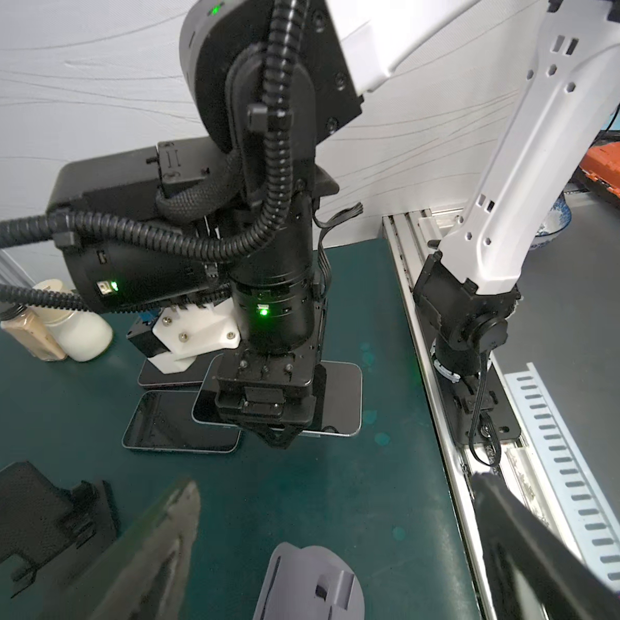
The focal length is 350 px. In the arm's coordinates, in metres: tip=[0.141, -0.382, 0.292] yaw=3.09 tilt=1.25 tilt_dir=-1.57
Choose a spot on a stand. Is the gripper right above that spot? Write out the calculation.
Stand: at (308, 584)
Going straight down, the gripper lands at: (380, 612)
Gap right in the picture ≈ -0.048 m
Gap up in the picture ≈ 0.009 m
Picture right, in the arm's axes = (cos(yaw), sin(yaw)) = (cos(3.09), sin(3.09)) = (-0.999, 0.052)
Picture up, in the arm's axes = (-sin(yaw), cos(yaw)) = (-0.052, -0.999)
Move = gap right × picture right + gap up × picture up = -0.048 × (-0.999, 0.052) + 0.009 × (-0.052, -0.999) = (0.047, -0.011) m
Goal = tip + move = (0.141, -0.382) + (0.047, -0.011) = (0.188, -0.393) m
Distance to move = √(0.047² + (-0.011)²) = 0.048 m
Lined up (within 0.02 m)? 0.048 ≥ 0.02, so no
